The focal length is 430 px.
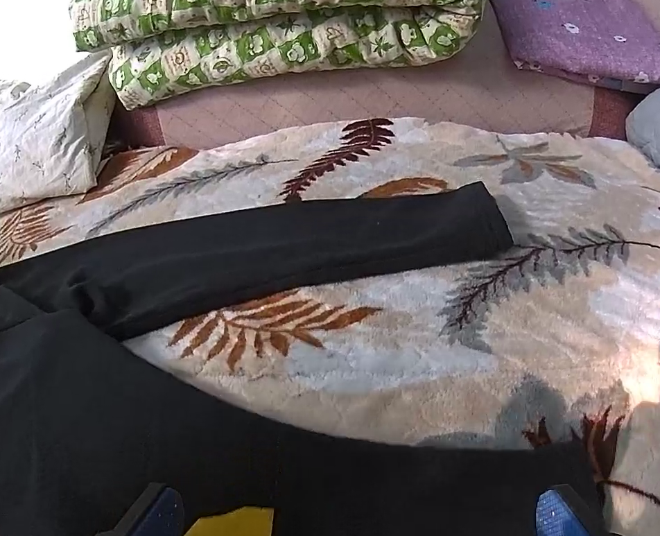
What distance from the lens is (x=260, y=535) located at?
0.166 meters

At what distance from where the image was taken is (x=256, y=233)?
1.193ft

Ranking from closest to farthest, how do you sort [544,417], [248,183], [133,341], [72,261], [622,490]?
1. [622,490]
2. [544,417]
3. [133,341]
4. [72,261]
5. [248,183]

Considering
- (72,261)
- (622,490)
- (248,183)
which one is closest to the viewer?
(622,490)

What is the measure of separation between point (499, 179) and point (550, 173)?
0.073 metres

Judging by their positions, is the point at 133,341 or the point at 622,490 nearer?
the point at 622,490

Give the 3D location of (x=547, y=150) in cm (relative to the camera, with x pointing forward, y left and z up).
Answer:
(50.1, -27.9, 17.0)

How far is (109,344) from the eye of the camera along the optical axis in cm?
26.5

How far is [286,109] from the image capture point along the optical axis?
57.4cm

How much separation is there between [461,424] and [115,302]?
27.4 cm

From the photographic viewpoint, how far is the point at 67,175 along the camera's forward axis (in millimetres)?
511

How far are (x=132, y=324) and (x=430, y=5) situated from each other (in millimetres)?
459

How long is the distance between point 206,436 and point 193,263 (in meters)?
0.164

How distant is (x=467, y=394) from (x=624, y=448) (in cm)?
10.0

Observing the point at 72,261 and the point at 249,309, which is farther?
the point at 72,261

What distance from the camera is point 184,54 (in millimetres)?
484

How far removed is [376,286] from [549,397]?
145 mm

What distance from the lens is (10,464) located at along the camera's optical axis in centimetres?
20.2

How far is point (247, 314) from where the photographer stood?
30.3 cm

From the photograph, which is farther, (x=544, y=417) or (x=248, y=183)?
(x=248, y=183)

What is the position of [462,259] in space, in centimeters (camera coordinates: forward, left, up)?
(32.2, -10.2, 0.9)

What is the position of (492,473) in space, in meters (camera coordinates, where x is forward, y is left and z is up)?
(0.180, -0.080, -0.097)

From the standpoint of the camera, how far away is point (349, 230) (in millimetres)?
352
